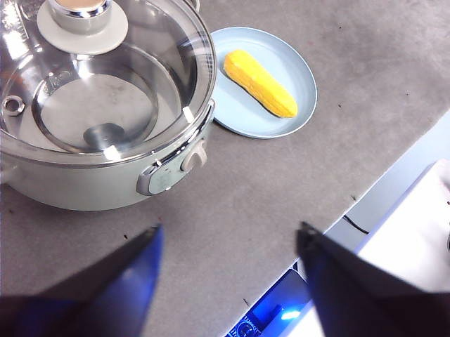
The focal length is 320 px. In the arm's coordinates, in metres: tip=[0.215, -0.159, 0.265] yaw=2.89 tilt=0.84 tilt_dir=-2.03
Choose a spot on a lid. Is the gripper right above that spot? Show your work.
Lid: at (80, 108)
Spot straight below the gripper: (179, 293)
Error right in the picture: about -0.131 m
Error up in the picture: about 0.193 m
Picture right, in the arm's axes = (cos(yaw), sin(yaw)) = (cos(2.89), sin(2.89)) = (-0.969, 0.249)
Picture up, in the arm's axes = (-sin(yaw), cos(yaw)) = (-0.249, -0.969)
Move = error right * picture right + error up * picture up = -0.131 * (-0.969, 0.249) + 0.193 * (-0.249, -0.969) = (0.079, -0.220) m
Target = tip + move = (0.215, -0.159) + (0.079, -0.220) = (0.294, -0.379) m
Length of the move = sqrt(0.079^2 + (-0.220)^2) = 0.234 m
Lined up (within 0.02 m)? 0.234 >= 0.02, so no
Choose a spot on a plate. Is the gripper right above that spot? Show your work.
Plate: at (238, 111)
Spot straight below the gripper: (179, 293)
Error right in the picture: about 0.066 m
Error up in the picture: about 0.249 m
Picture right, in the arm's axes = (cos(yaw), sin(yaw)) = (cos(2.89), sin(2.89)) = (-0.969, 0.249)
Picture up, in the arm's axes = (-sin(yaw), cos(yaw)) = (-0.249, -0.969)
Move = error right * picture right + error up * picture up = 0.066 * (-0.969, 0.249) + 0.249 * (-0.249, -0.969) = (-0.126, -0.225) m
Target = tip + move = (0.215, -0.159) + (-0.126, -0.225) = (0.089, -0.384) m
Length of the move = sqrt((-0.126)^2 + (-0.225)^2) = 0.258 m
Lined up (within 0.02 m)? 0.258 >= 0.02, so no
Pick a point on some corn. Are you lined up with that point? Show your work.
Corn: at (241, 67)
Spot straight below the gripper: (179, 293)
Error right in the picture: about 0.063 m
Error up in the picture: about 0.303 m
Picture right, in the arm's axes = (cos(yaw), sin(yaw)) = (cos(2.89), sin(2.89)) = (-0.969, 0.249)
Picture up, in the arm's axes = (-sin(yaw), cos(yaw)) = (-0.249, -0.969)
Move = error right * picture right + error up * picture up = 0.063 * (-0.969, 0.249) + 0.303 * (-0.249, -0.969) = (-0.136, -0.278) m
Target = tip + move = (0.215, -0.159) + (-0.136, -0.278) = (0.079, -0.437) m
Length of the move = sqrt((-0.136)^2 + (-0.278)^2) = 0.309 m
Lined up (within 0.02 m)? 0.309 >= 0.02, so no
